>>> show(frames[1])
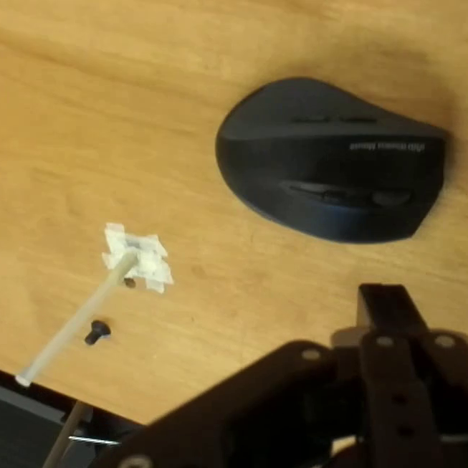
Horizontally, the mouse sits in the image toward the right.
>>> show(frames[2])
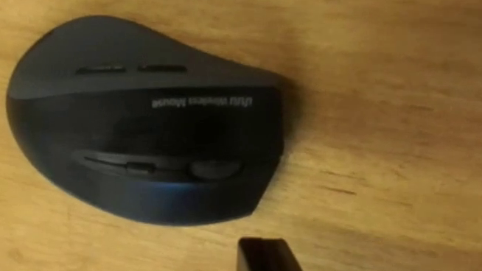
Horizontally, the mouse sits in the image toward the left.
